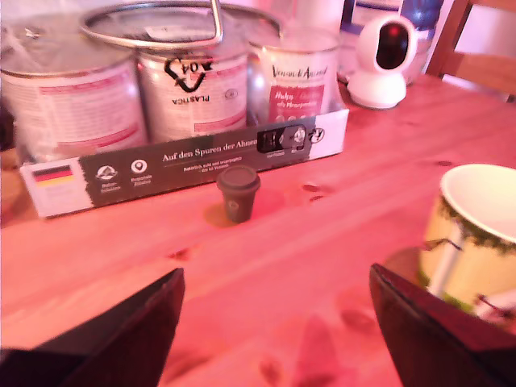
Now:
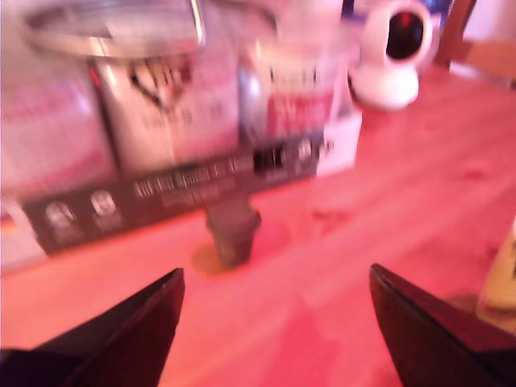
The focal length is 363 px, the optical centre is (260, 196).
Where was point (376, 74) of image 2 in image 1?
[367, 77]
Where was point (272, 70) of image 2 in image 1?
[274, 67]
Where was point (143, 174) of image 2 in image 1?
[169, 143]
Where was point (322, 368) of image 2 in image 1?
[299, 288]
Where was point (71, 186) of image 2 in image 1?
[115, 148]
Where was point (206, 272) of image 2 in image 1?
[215, 223]
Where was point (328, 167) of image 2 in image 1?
[319, 150]
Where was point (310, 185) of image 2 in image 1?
[303, 165]
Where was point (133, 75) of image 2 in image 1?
[166, 64]
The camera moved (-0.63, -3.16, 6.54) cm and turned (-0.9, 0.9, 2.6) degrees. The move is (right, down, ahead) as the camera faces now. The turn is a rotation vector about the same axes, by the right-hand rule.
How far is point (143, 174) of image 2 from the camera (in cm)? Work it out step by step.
Match in image 1: (169, 143)
Lens distortion: small
With the camera's turn undone = (169, 143) rotated by (0.9, -0.9, -2.6) degrees = (160, 141)
Parallax in y = 141 − 174 = -33 px
Pixels from centre = 141 − 196 = -55 px
Depth = (focal length × move down − pixels from centre × move ahead) ÷ parallax = (363 × (-3.16) − (-55) × 6.54) ÷ (-33) = (-1147.08 − (-359.7)) ÷ (-33) = -787.38 ÷ (-33) = 23.9 cm
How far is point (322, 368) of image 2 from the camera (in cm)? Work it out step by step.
Match in image 1: (299, 288)
Lens distortion: small
With the camera's turn undone = (299, 288) rotated by (0.9, -0.9, -2.6) degrees = (297, 280)
Parallax in y = 280 − 368 = -88 px
Pixels from centre = 280 − 196 = 84 px
Depth = (focal length × move down − pixels from centre × move ahead) ÷ parallax = (363 × (-3.16) − 84 × 6.54) ÷ (-88) = (-1147.08 − 549.36) ÷ (-88) = -1696.44 ÷ (-88) = 19.3 cm
